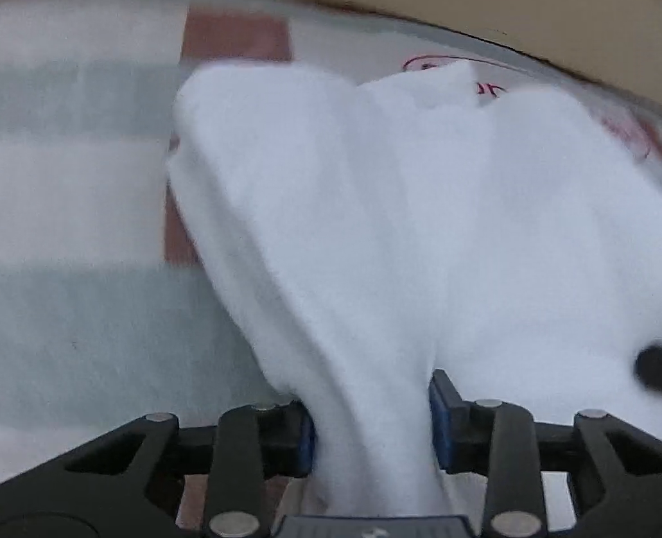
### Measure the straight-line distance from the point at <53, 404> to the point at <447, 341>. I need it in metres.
around 0.156 meters

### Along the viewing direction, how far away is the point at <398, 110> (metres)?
around 0.219 meters

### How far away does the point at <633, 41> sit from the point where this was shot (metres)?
around 0.405 meters

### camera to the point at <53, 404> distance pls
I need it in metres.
around 0.160 meters

